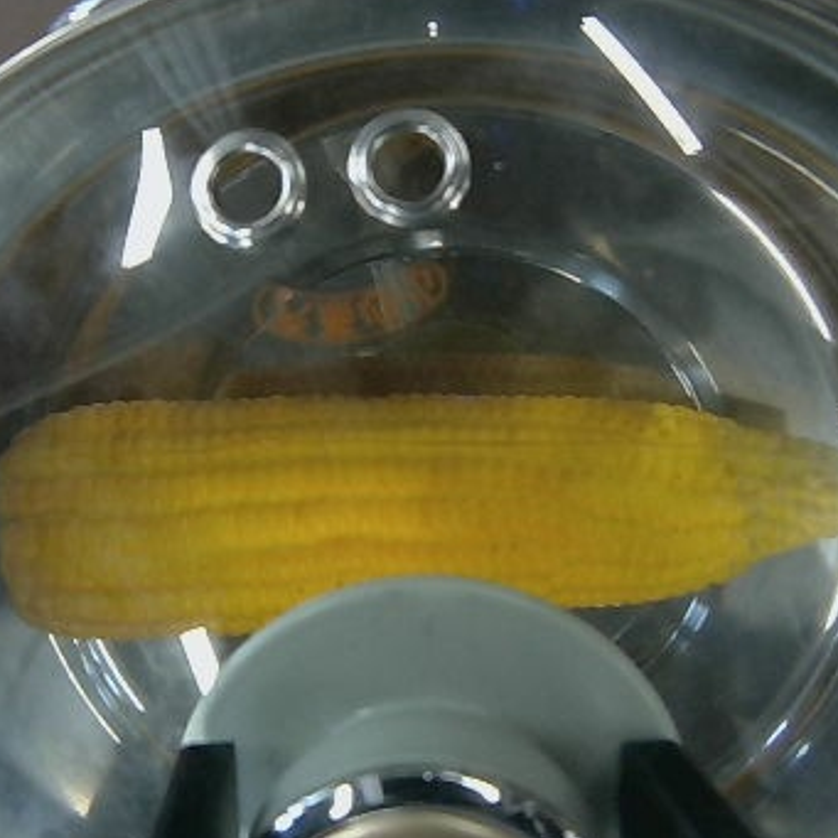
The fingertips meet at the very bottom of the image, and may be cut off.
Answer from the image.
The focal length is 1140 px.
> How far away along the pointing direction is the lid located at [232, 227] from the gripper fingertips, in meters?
about 0.060 meters
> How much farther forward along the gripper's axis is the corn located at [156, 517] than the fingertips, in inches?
about 2.7 inches
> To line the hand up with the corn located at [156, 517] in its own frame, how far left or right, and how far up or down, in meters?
left 0.051 meters; up 0.026 meters
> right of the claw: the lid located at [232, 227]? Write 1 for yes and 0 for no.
0
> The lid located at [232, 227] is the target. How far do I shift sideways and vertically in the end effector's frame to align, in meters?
left 0.034 meters; up 0.082 meters
